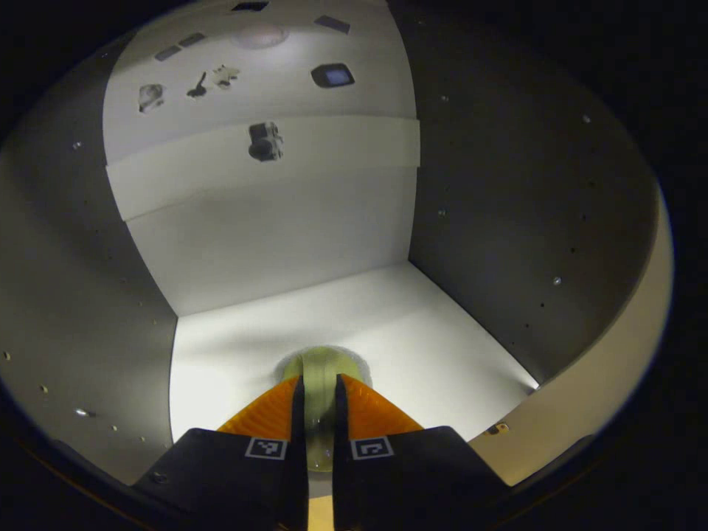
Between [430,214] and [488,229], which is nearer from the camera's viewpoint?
[488,229]

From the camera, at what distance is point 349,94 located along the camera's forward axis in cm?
21.1

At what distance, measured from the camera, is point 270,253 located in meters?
0.276

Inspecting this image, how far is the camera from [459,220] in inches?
10.29

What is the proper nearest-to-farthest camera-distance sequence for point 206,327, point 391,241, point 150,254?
point 150,254
point 206,327
point 391,241

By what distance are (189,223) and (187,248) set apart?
0.112 ft

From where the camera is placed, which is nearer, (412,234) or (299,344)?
(299,344)

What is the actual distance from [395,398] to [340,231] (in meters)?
0.232

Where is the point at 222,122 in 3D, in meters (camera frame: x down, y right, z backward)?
(-0.170, -0.127, -0.171)

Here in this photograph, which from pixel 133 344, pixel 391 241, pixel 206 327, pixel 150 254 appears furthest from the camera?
pixel 391 241

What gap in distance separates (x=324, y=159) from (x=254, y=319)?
238 mm

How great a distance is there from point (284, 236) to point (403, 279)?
187mm

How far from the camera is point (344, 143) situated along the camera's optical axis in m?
0.240

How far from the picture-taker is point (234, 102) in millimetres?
167

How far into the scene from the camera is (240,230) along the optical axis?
24.2 centimetres

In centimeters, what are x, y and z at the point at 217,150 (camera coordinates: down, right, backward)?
(-13.6, -13.3, -18.2)

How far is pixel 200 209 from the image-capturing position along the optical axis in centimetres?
20.7

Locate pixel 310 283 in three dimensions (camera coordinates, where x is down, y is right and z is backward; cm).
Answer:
(2.9, -6.2, -33.1)

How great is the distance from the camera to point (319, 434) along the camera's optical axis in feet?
0.280

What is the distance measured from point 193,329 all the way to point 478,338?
0.361 metres

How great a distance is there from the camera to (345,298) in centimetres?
31.3

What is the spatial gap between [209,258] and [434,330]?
0.286 meters
